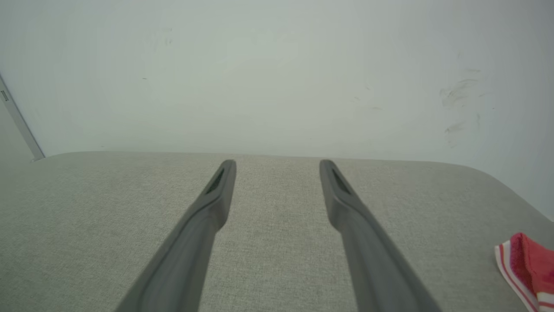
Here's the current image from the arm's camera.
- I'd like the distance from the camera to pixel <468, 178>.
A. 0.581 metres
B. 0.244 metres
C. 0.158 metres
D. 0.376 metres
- D
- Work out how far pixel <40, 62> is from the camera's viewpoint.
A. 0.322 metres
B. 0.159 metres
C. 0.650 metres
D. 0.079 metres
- C
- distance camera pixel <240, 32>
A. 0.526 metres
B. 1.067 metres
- A
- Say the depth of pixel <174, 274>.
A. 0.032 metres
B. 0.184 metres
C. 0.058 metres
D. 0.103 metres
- C
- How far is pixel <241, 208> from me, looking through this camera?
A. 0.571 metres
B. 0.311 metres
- B
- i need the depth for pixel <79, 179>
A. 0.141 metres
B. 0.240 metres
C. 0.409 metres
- C
